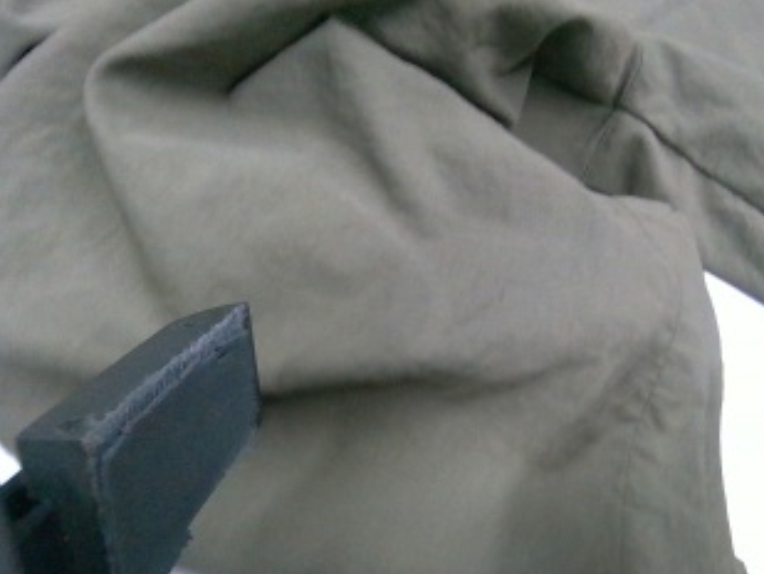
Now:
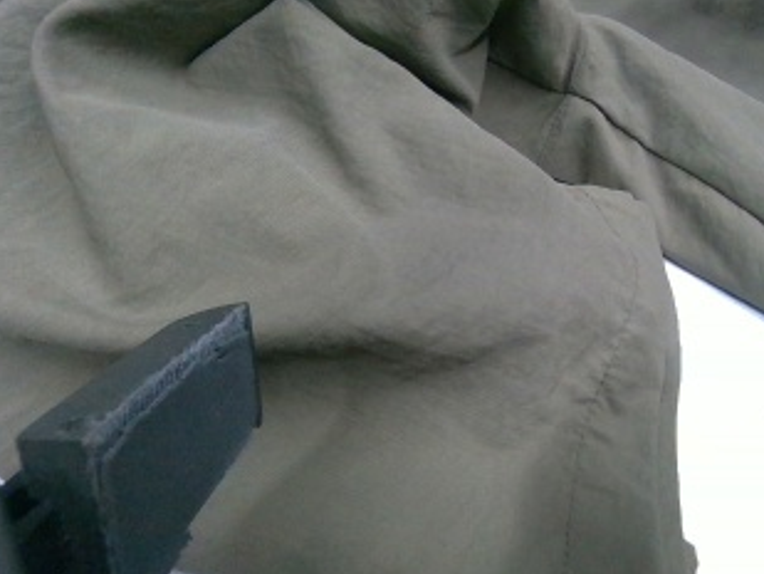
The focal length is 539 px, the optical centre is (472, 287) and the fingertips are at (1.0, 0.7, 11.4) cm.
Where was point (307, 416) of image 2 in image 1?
[362, 442]
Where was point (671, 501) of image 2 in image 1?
[720, 518]
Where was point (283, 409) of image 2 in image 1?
[338, 435]
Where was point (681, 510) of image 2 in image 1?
[729, 528]
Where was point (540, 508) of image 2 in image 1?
[592, 529]
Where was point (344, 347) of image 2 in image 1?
[400, 380]
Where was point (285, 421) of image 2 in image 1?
[339, 446]
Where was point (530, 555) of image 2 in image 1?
[581, 573]
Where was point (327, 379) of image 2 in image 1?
[383, 407]
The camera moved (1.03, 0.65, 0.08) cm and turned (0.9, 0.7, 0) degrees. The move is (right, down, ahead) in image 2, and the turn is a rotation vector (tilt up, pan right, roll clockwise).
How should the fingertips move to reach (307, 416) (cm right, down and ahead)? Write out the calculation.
Match in image 1: (362, 442)
Lens distortion: small
With the camera's turn undone = (362, 442) rotated by (-0.9, -0.7, 0) degrees = (355, 452)
Shift in x = 355 - 307 = 48 px
Pixels from centre = 355 - 472 = -117 px
Depth = (focal length × move right - pixels from centre × move ahead) / shift = (539 × 1.03 - (-117) × 0.08) / 48 = (555.17 - (-9.36)) / 48 = 564.53 / 48 = 11.8 cm
Right of the camera = (x - centre x) × depth / focal length = (307 - 472) × 11.8 / 539 = -3.6 cm
Down from the camera = (y - centre y) × depth / focal length = (416 - 287) × 11.8 / 539 = 2.8 cm
Offset = (right, down, depth) - fingertips = (-3.6, 2.8, 11.8) - (1.0, 0.7, 11.4) = (-4.6, 2.1, 0.4) cm
Would closing now pinch that exact spot? no
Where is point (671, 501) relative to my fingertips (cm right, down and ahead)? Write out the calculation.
Match in image 1: (720, 518)
Lens distortion: small
With the camera's turn undone = (720, 518) rotated by (-0.9, -0.7, 0) degrees = (714, 527)
Shift in x = 714 - 671 = 43 px
Pixels from centre = 714 - 472 = 242 px
Depth = (focal length × move right - pixels from centre × move ahead) / shift = (539 × 1.03 - 242 × 0.08) / 43 = (555.17 - 19.36) / 43 = 535.81 / 43 = 12.5 cm
Right of the camera = (x - centre x) × depth / focal length = (671 - 472) × 12.5 / 539 = 4.6 cm
Down from the camera = (y - centre y) × depth / focal length = (501 - 287) × 12.5 / 539 = 5.0 cm
Offset = (right, down, depth) - fingertips = (4.6, 5.0, 12.5) - (1.0, 0.7, 11.4) = (3.6, 4.3, 1.1) cm
Would closing now pinch that exact spot? no
